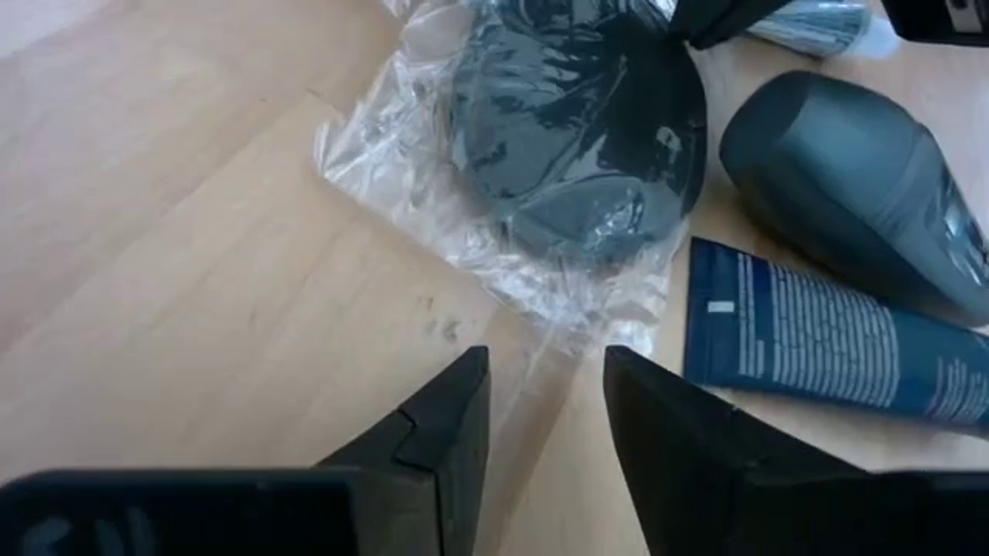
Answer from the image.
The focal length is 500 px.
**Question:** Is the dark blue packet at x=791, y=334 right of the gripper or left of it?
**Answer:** Right, I think.

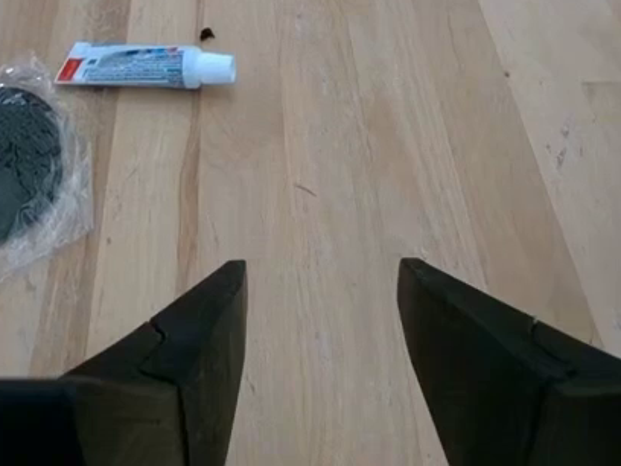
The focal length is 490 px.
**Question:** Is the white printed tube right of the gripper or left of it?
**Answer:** Left, I think.

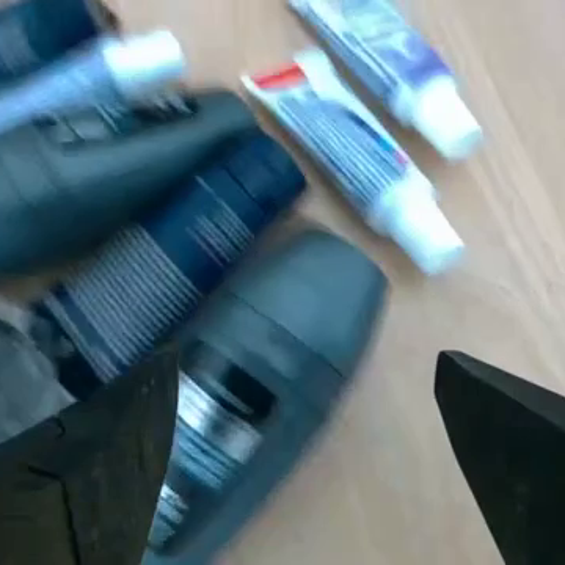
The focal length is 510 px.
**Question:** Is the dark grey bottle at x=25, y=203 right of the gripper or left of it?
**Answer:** Left, I think.

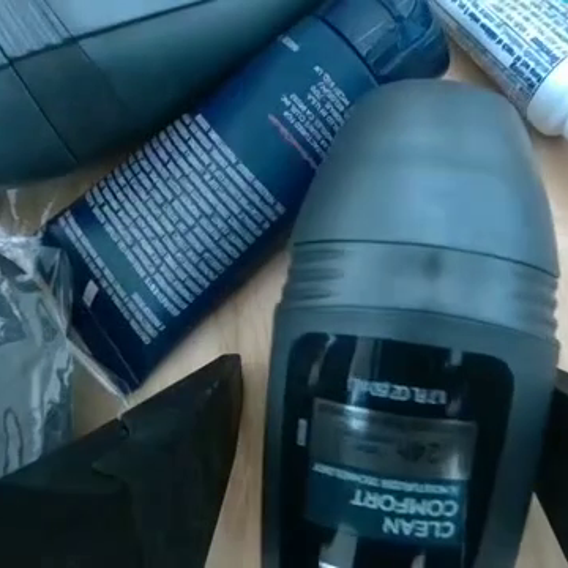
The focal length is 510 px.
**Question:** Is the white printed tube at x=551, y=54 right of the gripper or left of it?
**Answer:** Right, I think.

